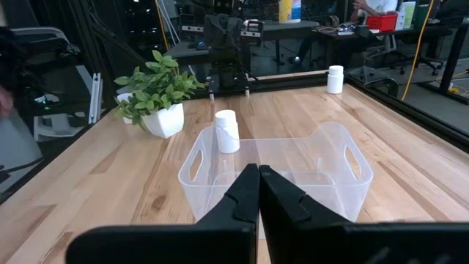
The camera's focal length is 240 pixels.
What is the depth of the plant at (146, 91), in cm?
46.8
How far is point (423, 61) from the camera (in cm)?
311.7
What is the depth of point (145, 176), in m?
0.398
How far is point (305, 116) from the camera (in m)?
0.544
